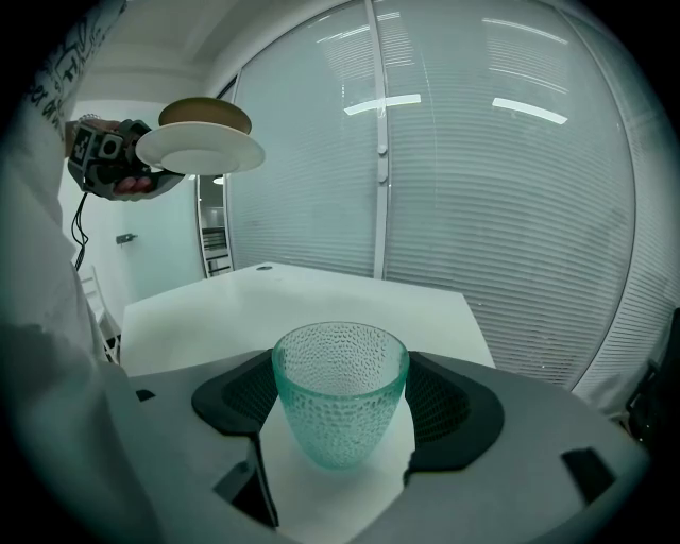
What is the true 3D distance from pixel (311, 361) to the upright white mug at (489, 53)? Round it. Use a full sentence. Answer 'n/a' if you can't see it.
n/a
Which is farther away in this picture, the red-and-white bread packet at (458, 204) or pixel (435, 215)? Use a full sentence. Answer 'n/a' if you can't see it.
n/a
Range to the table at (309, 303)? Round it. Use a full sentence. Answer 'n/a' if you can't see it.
The table at (309, 303) has a depth from the camera of 35 centimeters.
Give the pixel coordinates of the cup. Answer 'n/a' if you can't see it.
(340, 388)
